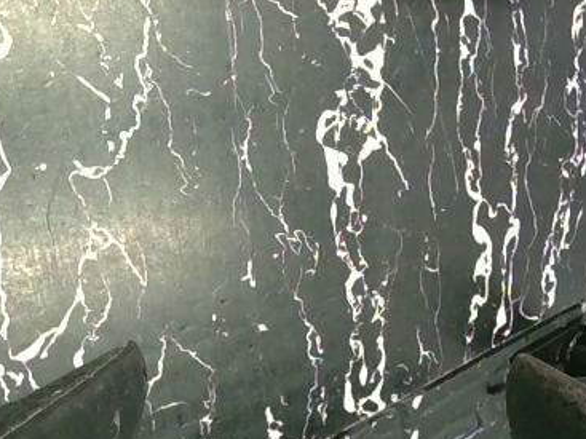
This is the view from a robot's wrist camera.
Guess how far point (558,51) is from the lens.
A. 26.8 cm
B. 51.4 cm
B
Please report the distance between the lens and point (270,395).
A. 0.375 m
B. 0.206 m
A
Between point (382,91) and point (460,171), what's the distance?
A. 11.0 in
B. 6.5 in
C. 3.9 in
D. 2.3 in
C
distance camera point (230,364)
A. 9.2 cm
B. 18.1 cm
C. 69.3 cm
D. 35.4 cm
D
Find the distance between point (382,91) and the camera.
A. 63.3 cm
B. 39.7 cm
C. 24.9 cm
B
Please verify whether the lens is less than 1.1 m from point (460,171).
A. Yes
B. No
A
